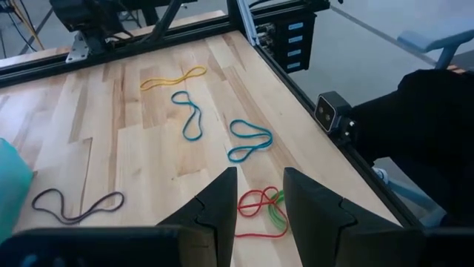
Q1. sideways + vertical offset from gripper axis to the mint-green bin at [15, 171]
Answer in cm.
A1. 32.2 centimeters to the left, 10.5 centimeters down.

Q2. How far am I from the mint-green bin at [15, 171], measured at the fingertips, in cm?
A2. 39.2 centimeters.

